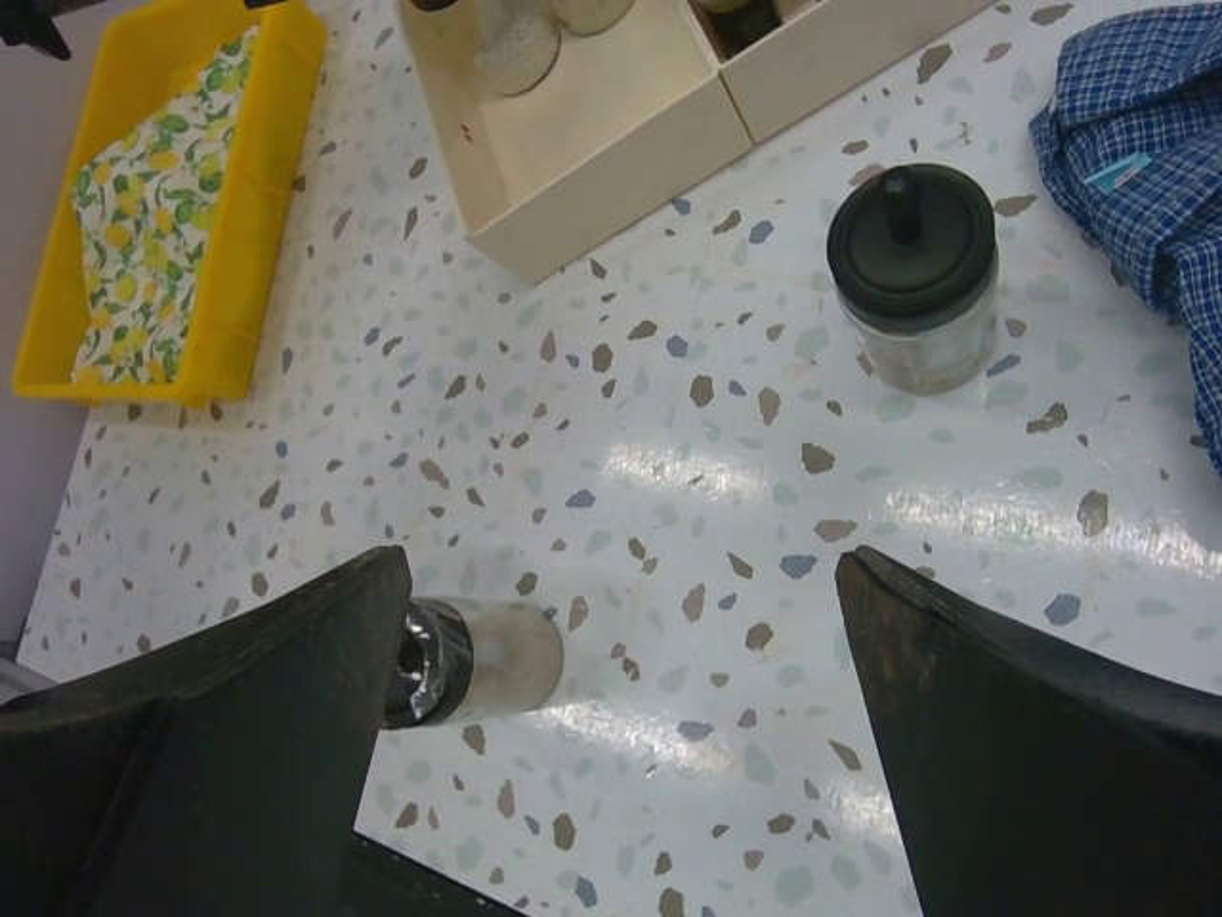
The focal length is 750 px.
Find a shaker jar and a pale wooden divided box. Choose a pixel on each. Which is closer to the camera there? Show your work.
Shaker jar: at (909, 239), depth ≈ 28.3 cm
Pale wooden divided box: at (621, 85), depth ≈ 49.7 cm
Comparison: 28.3 < 49.7
Closer to the camera: shaker jar
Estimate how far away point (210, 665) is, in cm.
8.5
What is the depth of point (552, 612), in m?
0.447
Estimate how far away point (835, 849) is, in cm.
35.6
